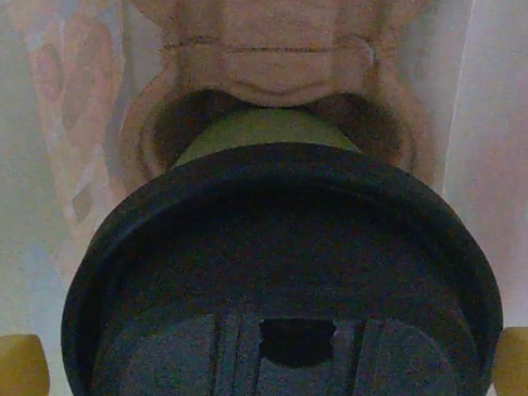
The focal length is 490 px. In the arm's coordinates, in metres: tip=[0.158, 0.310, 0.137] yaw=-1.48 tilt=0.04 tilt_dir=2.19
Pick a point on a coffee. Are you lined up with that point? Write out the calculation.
Coffee: pixel (283, 307)
Where the gripper would land: (271, 354)
Gap right in the picture ≈ 0.003 m
Gap up in the picture ≈ 0.019 m
Picture right, in the arm's axes = (cos(yaw), sin(yaw)) = (cos(-1.48), sin(-1.48)) = (0.091, -0.996)
Picture up, in the arm's axes = (-sin(yaw), cos(yaw)) = (0.996, 0.091)
Move = gap right * picture right + gap up * picture up = 0.003 * (0.091, -0.996) + 0.019 * (0.996, 0.091) = (0.019, -0.001) m
New position = tip + move = (0.158, 0.310) + (0.019, -0.001) = (0.177, 0.309) m
Length of the move = sqrt(0.019^2 + (-0.001)^2) = 0.019 m
Lined up (within 0.02 m)? 0.019 < 0.02, so yes
